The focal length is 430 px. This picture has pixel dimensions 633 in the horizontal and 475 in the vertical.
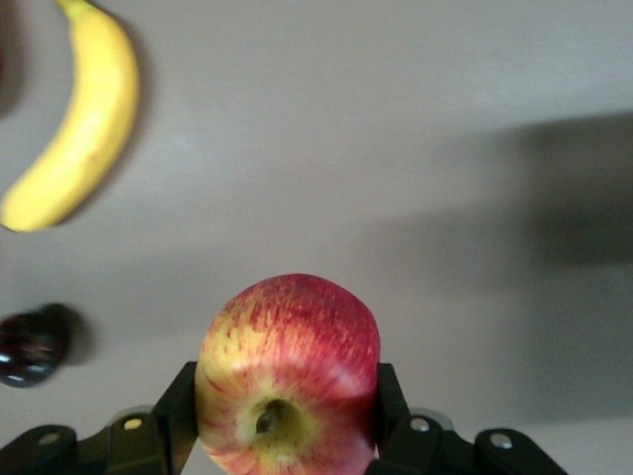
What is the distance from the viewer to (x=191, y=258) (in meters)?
0.356

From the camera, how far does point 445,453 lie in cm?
10.6

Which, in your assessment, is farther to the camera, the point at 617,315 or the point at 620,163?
the point at 617,315

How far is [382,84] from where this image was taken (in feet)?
1.053

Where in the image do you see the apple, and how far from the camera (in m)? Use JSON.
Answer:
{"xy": [288, 379], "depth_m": 0.129}

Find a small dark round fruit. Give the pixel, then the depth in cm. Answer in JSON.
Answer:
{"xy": [25, 346], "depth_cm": 32.9}

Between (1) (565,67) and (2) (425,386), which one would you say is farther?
(2) (425,386)

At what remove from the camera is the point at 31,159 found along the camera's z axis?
1.131ft

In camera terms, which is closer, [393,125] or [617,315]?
[393,125]

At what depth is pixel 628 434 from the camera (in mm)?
376

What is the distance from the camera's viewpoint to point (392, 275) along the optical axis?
0.352 metres

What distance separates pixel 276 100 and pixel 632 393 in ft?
1.276

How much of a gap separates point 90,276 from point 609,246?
0.431m

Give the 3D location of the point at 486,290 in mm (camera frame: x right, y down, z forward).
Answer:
(140, 44, 352)

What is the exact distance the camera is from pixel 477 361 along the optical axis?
1.200 ft

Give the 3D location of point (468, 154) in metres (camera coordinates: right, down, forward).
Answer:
(0.118, -0.064, 0.329)

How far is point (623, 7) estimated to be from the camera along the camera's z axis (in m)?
0.303

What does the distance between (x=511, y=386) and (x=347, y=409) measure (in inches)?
11.71

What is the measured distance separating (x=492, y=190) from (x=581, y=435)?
239 millimetres
